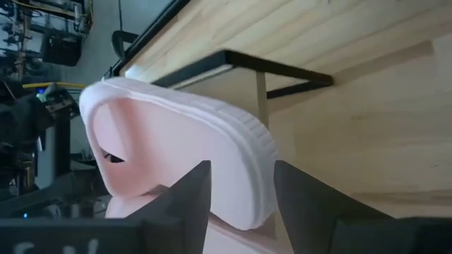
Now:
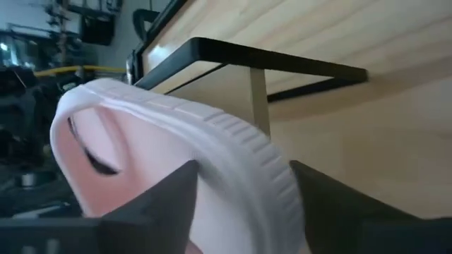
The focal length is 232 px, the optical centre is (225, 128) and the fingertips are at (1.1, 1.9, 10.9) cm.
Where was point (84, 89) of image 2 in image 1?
[108, 85]
